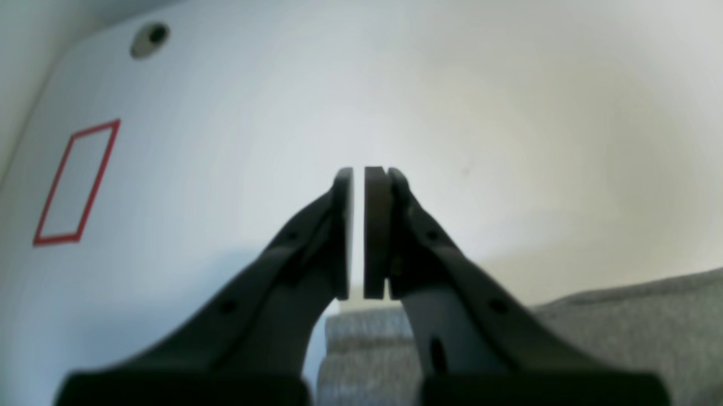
Q: What's the distance between the point at (522, 265) and the point at (516, 276)? In inches, please.
A: 0.3 inches
Q: What's the distance to the point at (522, 265) from the camera position? In inches, please.
A: 7.7 inches
Q: Estimate how far from the lens the point at (566, 269) is. In inches, please.
A: 7.4 inches
Q: How far off is the point at (491, 119) from whoever took this picture? In inches, please.
A: 9.7 inches
Q: In this image, is the point at (173, 149) over 11 inches away from the camera? True or false?
A: true
Q: Depth estimate for the point at (247, 22), please. In inches, please.
A: 16.3 inches
Q: Quick one: depth of the point at (516, 276)? In inches, please.
A: 7.7 inches
